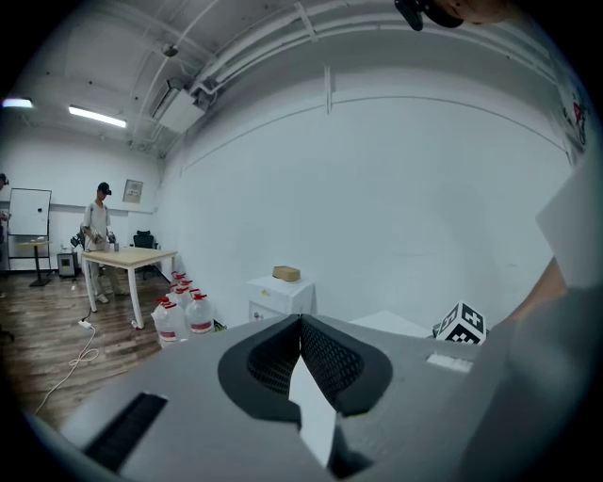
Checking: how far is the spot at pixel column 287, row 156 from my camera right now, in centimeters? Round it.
101 cm
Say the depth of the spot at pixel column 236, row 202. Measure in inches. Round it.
49 in
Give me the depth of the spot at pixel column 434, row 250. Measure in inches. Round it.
24 in
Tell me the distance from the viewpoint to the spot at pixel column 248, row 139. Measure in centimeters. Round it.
123 cm
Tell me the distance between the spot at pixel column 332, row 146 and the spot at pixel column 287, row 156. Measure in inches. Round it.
14 in
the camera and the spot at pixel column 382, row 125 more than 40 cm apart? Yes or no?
Yes
